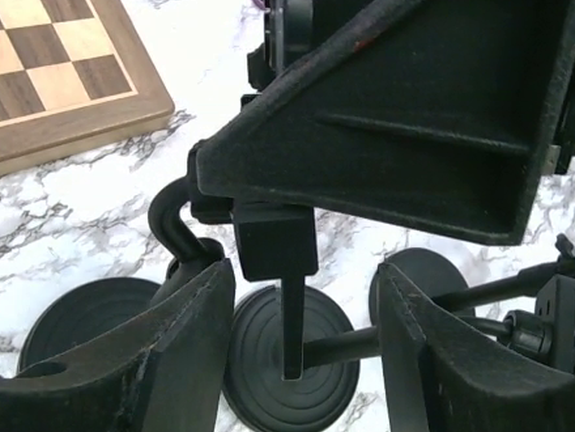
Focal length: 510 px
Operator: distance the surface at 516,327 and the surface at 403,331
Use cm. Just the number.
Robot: 15.5
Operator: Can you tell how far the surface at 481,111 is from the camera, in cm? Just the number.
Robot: 11.2
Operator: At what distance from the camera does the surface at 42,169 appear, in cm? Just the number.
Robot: 35.3
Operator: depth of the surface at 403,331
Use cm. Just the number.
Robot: 9.3
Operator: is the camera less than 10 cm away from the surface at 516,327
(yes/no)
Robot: No.
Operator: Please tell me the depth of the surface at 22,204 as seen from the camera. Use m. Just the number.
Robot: 0.341
